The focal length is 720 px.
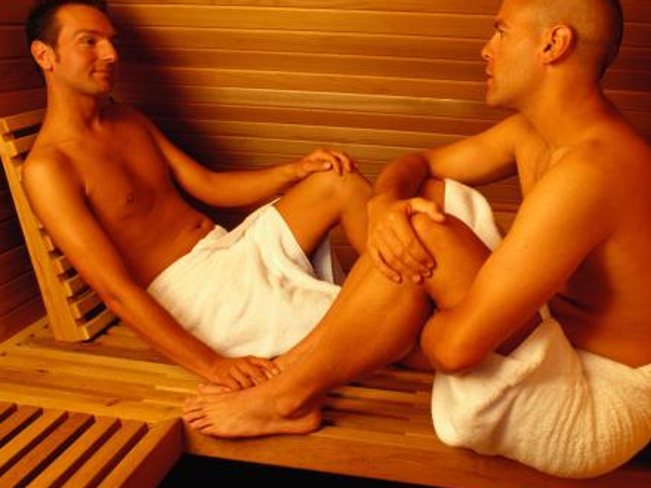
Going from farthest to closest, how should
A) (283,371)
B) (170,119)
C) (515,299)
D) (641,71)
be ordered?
(170,119) > (641,71) > (283,371) > (515,299)

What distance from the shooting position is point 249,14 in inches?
88.5

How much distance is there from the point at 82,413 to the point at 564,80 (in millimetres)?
1401

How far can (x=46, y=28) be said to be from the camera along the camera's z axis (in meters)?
2.13

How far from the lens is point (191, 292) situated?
7.05 ft

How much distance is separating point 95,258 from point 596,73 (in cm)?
135

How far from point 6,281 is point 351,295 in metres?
1.22

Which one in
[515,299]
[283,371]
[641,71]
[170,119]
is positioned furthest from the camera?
[170,119]

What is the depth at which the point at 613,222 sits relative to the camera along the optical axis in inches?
51.8

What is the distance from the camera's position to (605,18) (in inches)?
57.2

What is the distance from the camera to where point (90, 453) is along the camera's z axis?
1.69 meters

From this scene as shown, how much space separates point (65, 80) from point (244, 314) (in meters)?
0.85

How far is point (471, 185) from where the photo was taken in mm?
2063

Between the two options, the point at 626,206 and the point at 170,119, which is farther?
the point at 170,119

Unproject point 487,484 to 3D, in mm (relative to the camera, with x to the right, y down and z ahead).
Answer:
(382, 566, 1674)

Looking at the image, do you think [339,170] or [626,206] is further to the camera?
[339,170]

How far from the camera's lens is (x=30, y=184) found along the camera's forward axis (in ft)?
6.58

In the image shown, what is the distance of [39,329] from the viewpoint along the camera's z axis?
233 centimetres

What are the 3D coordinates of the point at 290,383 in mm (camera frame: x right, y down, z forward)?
(-82, 334, 1725)

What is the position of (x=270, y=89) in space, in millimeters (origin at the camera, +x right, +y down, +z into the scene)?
(-190, -533, 2516)

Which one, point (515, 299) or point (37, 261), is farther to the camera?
point (37, 261)

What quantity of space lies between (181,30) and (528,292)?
61.6 inches

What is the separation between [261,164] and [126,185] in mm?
770
